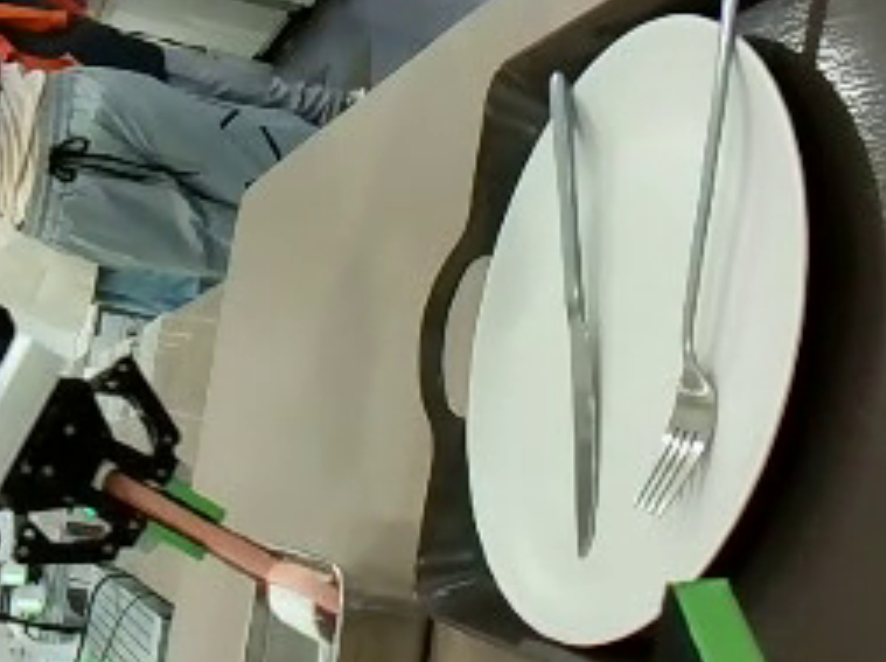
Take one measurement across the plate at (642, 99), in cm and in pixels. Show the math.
Real size ≈ 25.2 cm
Edge pixels: (586, 642), (690, 20)
Size in the image = √((690 - 586)² + (642 - 20)²) = 631 px
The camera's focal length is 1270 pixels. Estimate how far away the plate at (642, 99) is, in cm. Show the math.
Distance = focal length · real size / size in the image = 1270 · 25.2 / 631 = 50.7 cm
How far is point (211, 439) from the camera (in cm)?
125.9
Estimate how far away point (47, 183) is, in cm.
197.8
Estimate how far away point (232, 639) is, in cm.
104.9
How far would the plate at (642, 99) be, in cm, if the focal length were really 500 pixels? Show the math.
Distance = focal length · real size / size in the image = 500 · 25.2 / 631 = 20.0 cm
